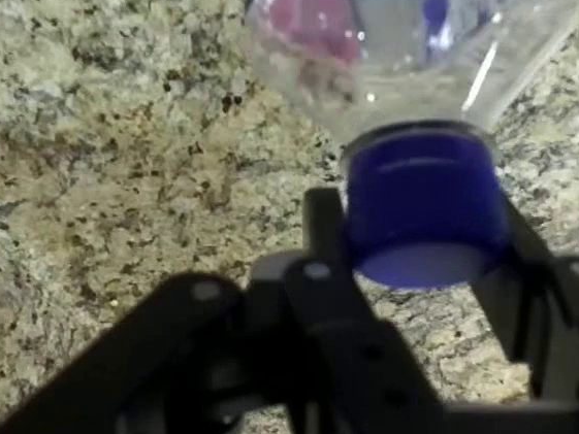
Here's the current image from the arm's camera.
From where this photo was taken, how far away is the spot at (491, 395)?
17.1 in
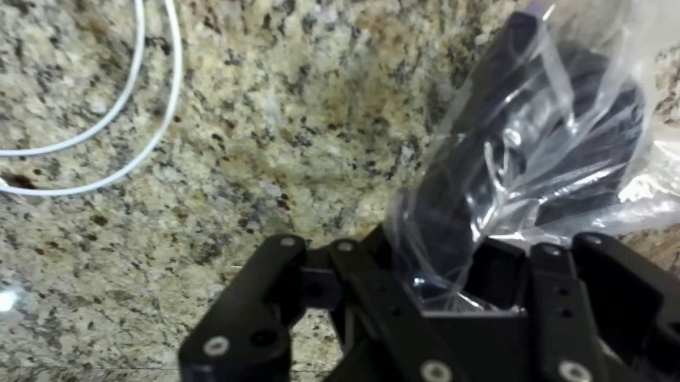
From where this photo was taken, how far away is the spot at (60, 26)?
6.7 in
